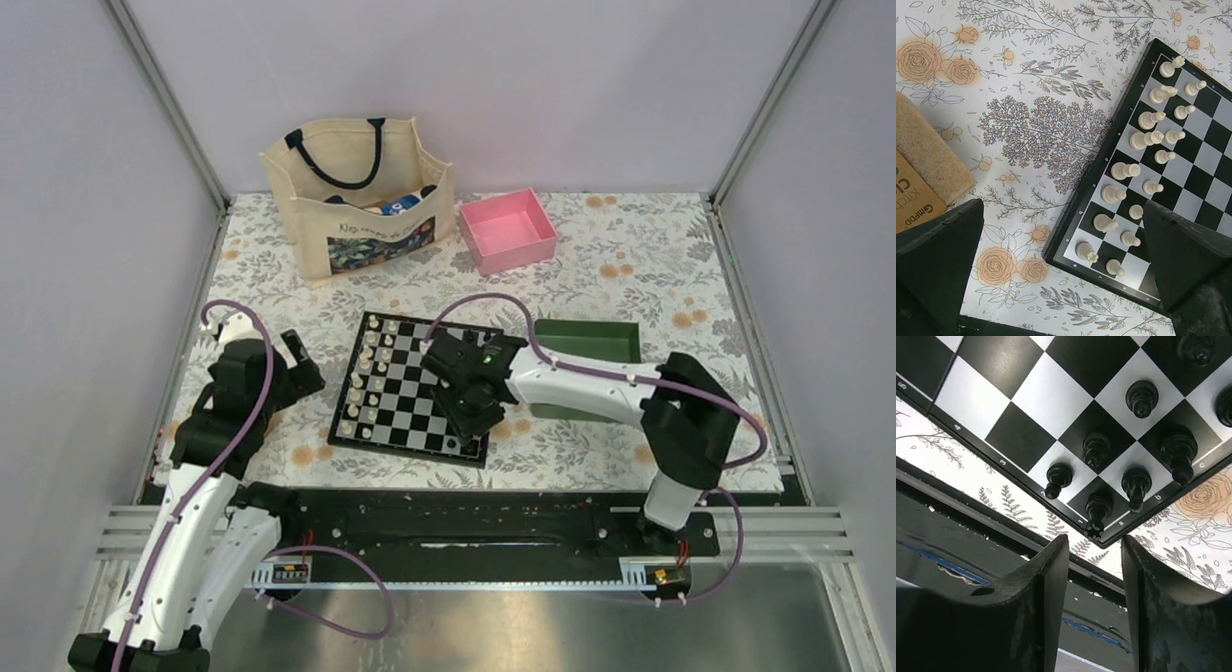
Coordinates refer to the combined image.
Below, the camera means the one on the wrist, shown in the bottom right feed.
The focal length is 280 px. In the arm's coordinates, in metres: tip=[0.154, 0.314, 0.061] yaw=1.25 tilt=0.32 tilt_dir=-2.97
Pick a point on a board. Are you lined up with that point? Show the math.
Board: pixel (1001, 361)
Going straight down, the gripper lands at: (1098, 520)
Offset right in the picture ≈ -0.048 m
Offset up in the picture ≈ 0.085 m
Picture right, in the arm's axes = (cos(yaw), sin(yaw)) = (cos(1.25), sin(1.25)) = (0.315, 0.949)
Picture up, in the arm's axes = (-sin(yaw), cos(yaw)) = (-0.949, 0.315)
Move = offset right · picture right + offset up · picture up = -0.048 · (0.315, 0.949) + 0.085 · (-0.949, 0.315) = (-0.096, -0.019) m
Goal = tip + move = (0.154, 0.314) + (-0.096, -0.019) = (0.058, 0.295) m
Distance to move = √((-0.096)² + (-0.019)²) = 0.098 m
Lined up (within 0.02 m)? 0.098 ≥ 0.02, so no
